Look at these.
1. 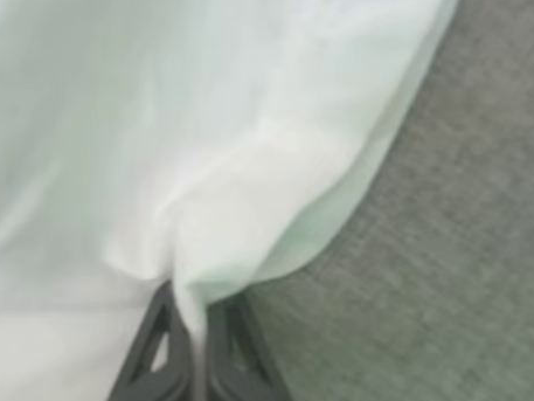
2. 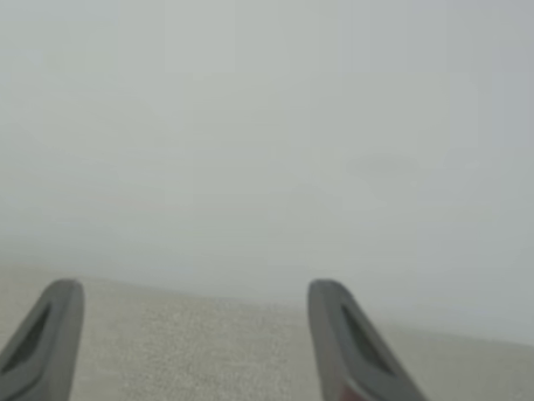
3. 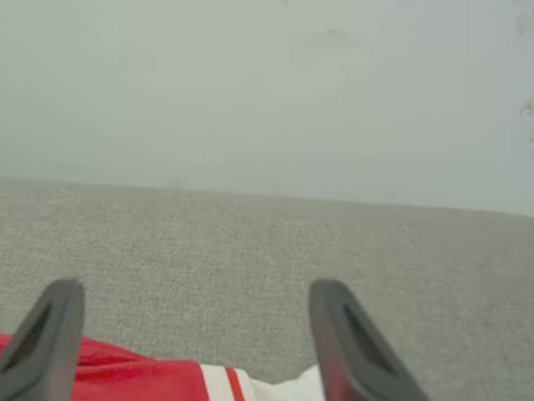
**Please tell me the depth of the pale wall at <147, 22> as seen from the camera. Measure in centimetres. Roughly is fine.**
Approximately 53 cm.

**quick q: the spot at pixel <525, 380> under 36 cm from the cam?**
Yes

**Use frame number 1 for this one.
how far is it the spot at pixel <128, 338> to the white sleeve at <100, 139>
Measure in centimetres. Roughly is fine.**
That's roughly 3 cm.

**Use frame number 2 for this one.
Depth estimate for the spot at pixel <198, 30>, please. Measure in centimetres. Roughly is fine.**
54 cm.

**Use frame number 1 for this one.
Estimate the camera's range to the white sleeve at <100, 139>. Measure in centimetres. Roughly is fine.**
That's 9 cm.

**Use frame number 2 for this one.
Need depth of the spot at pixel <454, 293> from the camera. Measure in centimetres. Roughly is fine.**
I'd say 62 cm.

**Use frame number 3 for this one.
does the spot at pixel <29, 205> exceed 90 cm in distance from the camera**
No

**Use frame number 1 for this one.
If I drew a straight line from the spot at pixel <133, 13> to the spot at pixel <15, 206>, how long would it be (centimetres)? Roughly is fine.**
Roughly 4 cm in a straight line.

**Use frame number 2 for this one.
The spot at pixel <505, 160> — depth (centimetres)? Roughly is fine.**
Depth: 56 cm.

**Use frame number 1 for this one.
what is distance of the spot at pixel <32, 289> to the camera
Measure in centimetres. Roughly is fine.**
Roughly 9 cm from the viewpoint.

